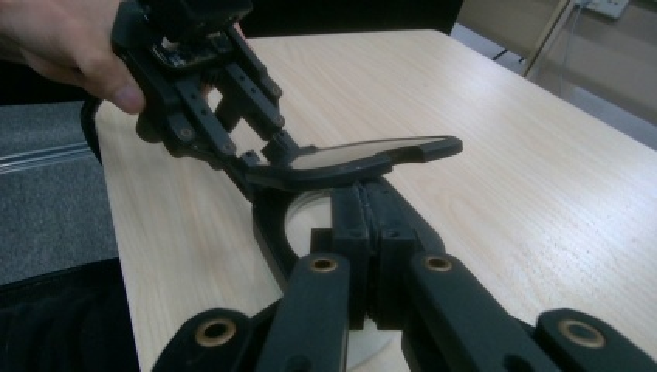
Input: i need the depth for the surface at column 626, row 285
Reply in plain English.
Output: It's 26 cm away.
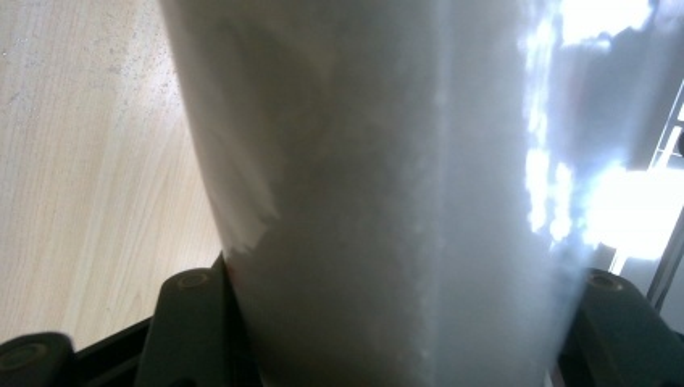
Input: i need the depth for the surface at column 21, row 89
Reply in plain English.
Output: It's 15 cm away.
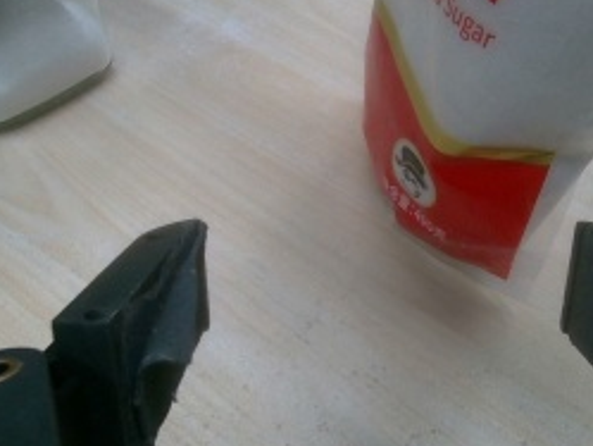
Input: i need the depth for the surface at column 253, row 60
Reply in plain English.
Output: It's 26 cm away.
